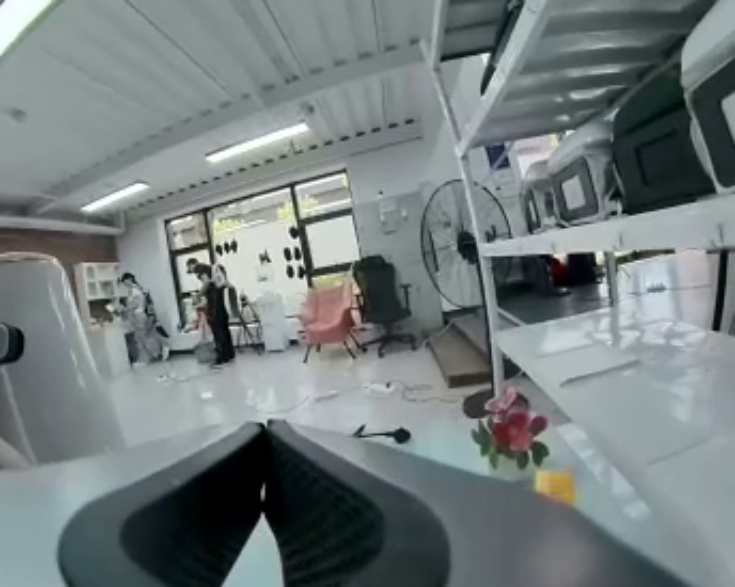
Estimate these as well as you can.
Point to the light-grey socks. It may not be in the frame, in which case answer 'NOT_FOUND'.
NOT_FOUND
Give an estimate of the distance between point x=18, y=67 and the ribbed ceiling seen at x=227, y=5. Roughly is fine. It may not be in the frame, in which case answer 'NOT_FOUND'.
1.7 m.
